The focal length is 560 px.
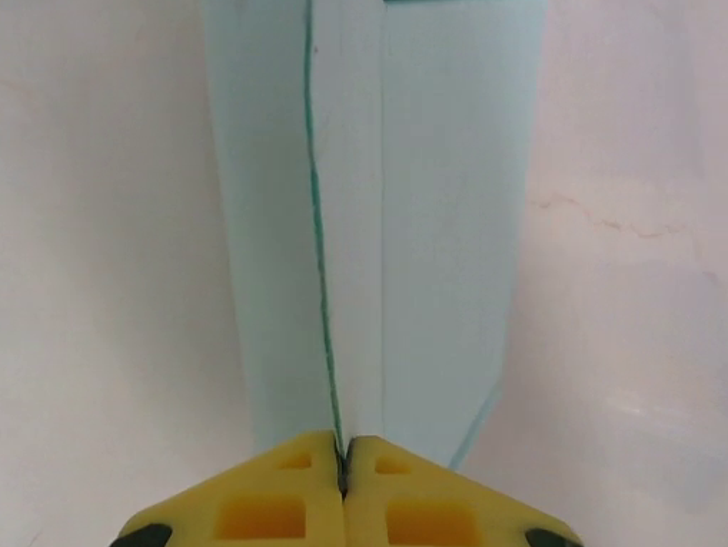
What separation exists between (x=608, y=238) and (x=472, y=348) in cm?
11.5

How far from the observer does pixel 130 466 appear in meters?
0.186

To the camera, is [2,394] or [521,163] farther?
[521,163]

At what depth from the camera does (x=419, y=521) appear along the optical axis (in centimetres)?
7.2

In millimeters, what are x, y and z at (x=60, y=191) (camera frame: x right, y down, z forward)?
(-89, -24, 159)

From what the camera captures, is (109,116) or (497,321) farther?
(497,321)

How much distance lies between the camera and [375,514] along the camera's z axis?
6.8cm

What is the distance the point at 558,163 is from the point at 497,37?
3.06 inches

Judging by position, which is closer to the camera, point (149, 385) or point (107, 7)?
point (107, 7)

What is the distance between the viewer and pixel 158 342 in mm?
184

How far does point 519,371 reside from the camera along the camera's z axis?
0.294m

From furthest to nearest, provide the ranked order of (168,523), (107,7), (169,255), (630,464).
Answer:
(630,464), (169,255), (107,7), (168,523)

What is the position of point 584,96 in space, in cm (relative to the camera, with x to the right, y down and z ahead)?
(11.1, -8.9, 28.4)

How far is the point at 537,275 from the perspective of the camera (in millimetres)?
288

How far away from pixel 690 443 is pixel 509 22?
34.3 centimetres

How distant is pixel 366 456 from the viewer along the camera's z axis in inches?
3.24

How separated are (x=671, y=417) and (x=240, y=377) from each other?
1.078 ft

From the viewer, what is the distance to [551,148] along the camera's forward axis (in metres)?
0.277

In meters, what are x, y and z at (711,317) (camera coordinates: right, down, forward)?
(0.245, 0.031, 0.405)

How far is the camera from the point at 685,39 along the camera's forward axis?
32.7cm

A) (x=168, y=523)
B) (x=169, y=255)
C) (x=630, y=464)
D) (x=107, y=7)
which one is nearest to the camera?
(x=168, y=523)

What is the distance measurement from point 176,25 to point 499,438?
0.242m

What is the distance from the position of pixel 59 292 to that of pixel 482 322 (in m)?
0.179
